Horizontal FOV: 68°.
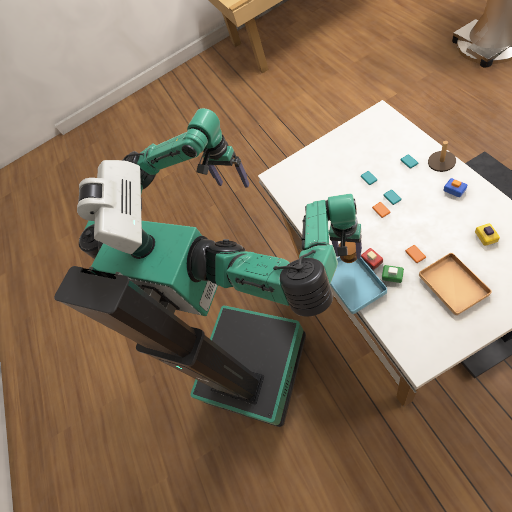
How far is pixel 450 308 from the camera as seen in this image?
42.43 inches

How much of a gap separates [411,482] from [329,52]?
2.819 m

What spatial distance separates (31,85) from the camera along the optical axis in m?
3.028

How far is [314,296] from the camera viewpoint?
0.705 meters

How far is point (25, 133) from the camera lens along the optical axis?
10.720 ft

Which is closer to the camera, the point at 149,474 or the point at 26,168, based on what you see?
the point at 149,474

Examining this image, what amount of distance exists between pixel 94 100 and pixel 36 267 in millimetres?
1595

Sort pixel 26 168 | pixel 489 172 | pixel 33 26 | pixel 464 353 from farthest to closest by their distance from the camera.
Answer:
pixel 26 168, pixel 33 26, pixel 489 172, pixel 464 353

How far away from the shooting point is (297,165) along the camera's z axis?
151.3 cm

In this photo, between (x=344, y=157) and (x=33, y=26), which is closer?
(x=344, y=157)

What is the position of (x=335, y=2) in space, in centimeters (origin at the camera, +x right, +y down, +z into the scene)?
(66.8, -213.0, 319.1)

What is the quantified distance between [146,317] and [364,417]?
120.8cm

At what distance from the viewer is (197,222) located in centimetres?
244.6

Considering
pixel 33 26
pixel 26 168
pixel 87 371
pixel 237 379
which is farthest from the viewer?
pixel 26 168

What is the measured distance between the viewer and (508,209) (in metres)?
1.186

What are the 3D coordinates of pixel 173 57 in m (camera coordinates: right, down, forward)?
(-0.720, -1.733, 3.317)

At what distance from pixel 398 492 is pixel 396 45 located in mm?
2772

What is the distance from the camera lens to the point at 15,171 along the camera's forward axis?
3.306 m

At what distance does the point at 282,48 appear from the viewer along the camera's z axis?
10.132ft

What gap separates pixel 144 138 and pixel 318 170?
201.2cm

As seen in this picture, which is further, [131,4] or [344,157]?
[131,4]

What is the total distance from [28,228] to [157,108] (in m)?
1.395

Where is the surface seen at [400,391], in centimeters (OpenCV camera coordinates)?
(55.7, 52.2, 146.4)
